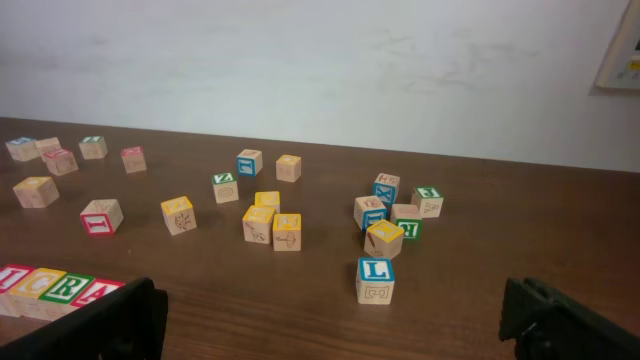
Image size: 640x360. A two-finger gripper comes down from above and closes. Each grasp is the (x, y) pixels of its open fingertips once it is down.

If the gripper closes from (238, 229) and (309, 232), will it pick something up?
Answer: Yes

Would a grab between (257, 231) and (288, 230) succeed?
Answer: No

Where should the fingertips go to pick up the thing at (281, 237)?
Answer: [[241, 227], [305, 227]]

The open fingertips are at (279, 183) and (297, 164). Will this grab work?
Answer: Yes

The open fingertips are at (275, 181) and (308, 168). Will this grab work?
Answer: Yes

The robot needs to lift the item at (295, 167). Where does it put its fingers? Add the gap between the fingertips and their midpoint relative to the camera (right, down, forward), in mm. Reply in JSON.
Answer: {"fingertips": [[268, 174], [309, 172]], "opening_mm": 65, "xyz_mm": [-45, -9, 515]}

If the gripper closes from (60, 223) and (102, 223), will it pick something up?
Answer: No

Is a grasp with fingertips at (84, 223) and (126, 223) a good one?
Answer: Yes

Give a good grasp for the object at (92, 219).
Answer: [[66, 230], [141, 215]]

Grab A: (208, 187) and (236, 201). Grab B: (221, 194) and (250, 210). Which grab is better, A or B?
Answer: A

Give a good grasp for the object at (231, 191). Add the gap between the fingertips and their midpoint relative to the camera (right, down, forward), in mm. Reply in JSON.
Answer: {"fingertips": [[209, 194], [240, 188]], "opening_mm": 43, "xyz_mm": [-131, 18, 462]}

